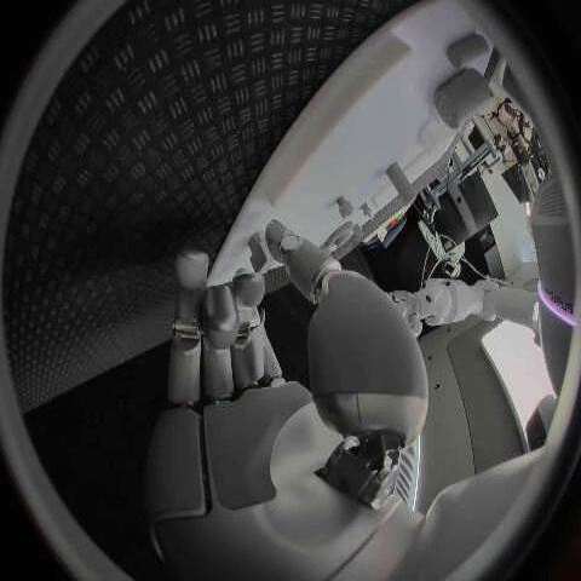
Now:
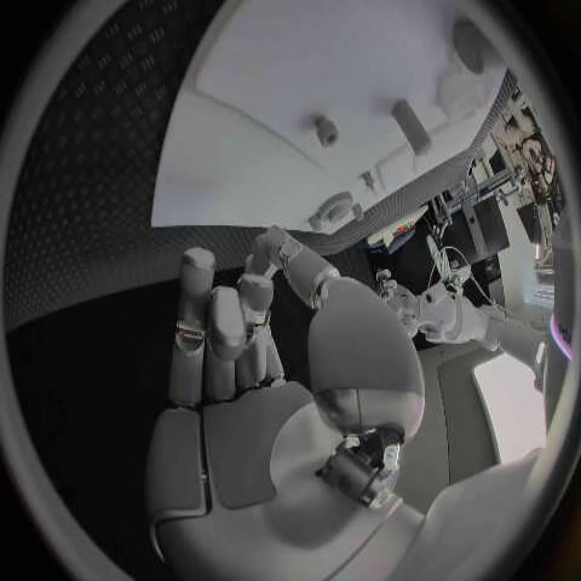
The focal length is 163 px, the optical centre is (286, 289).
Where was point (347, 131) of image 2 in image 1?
[355, 195]
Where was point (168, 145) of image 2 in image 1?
[235, 234]
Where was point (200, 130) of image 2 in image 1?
[259, 221]
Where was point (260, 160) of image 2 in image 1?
[293, 226]
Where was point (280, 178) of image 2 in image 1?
[303, 232]
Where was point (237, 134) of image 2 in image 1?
[282, 217]
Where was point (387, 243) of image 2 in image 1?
[382, 239]
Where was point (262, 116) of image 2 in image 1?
[306, 211]
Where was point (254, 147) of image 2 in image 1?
[291, 220]
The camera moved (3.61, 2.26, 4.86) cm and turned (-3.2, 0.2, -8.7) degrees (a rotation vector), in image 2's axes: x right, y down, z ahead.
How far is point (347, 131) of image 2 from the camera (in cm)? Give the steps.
Match in image 1: (355, 195)
Lens distortion: too large to triangulate
Estimated depth ≈ 9.8 cm
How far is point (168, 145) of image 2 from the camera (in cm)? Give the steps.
Match in image 1: (235, 234)
Lens distortion: too large to triangulate
Estimated depth ≈ 6.6 cm
